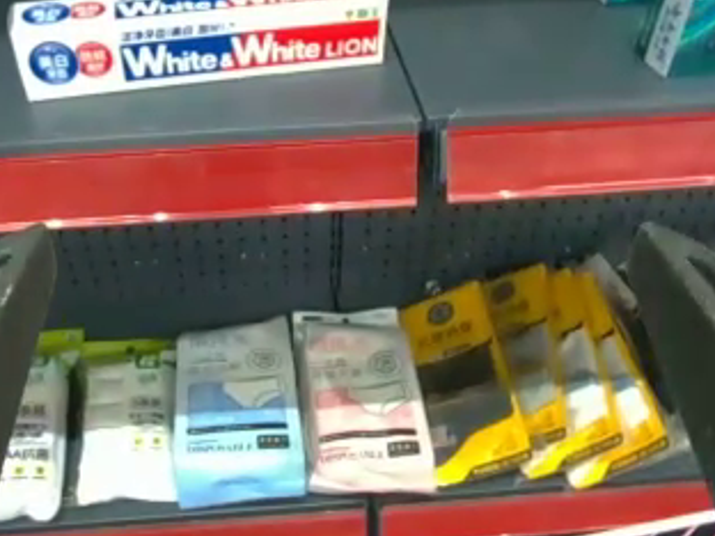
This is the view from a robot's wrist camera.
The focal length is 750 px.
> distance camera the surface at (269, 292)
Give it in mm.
842mm
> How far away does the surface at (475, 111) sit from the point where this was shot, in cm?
40.4cm
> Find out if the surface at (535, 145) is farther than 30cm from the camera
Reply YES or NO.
YES
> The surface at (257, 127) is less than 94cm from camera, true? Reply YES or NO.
YES
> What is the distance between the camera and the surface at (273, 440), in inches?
27.2in
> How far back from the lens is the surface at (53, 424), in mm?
713mm
